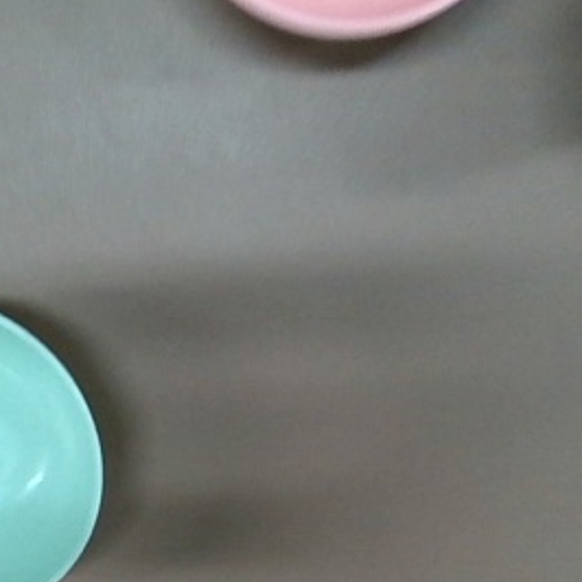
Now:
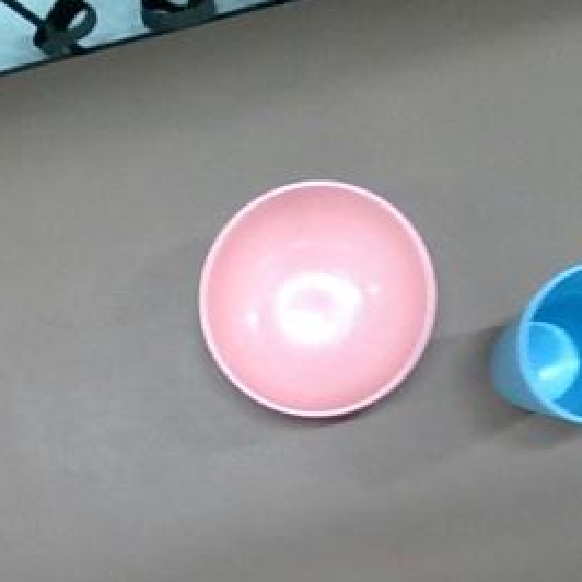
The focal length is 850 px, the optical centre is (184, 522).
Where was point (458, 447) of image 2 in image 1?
[515, 155]
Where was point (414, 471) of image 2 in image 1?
[438, 181]
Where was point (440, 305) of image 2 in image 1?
out of view
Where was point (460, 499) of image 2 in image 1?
[494, 242]
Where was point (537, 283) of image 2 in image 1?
out of view
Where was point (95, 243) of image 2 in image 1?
out of view
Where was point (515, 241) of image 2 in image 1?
out of view
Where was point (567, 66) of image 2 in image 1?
out of view
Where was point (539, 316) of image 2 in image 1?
out of view
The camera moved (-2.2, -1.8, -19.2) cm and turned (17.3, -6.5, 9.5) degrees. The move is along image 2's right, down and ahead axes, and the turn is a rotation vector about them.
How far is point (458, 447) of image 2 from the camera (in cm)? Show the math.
In image 1: (515, 155)
Lens distortion: small
Corrected for the turn = (515, 155) rotated by (-17.3, 6.5, -9.5) degrees = (553, 368)
Disparity in x = 553 − 458 = 95 px
Pixels from centre = 553 − 184 = 369 px
Depth = (focal length × move right − pixels from centre × move ahead) / disparity = (850 × (-2.2) − 369 × (-19.2)) / 95 = (-1870 − (-7084.8)) / 95 = 5214.8 / 95 = 54.9 cm
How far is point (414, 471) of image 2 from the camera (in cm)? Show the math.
In image 1: (438, 181)
Lens distortion: small
Corrected for the turn = (438, 181) rotated by (-17.3, 6.5, -9.5) degrees = (485, 404)
Disparity in x = 485 − 414 = 71 px
Pixels from centre = 485 − 184 = 301 px
Depth = (focal length × move right − pixels from centre × move ahead) / disparity = (850 × (-2.2) − 301 × (-19.2)) / 71 = (-1870 − (-5779.2)) / 71 = 3909.2 / 71 = 55.1 cm
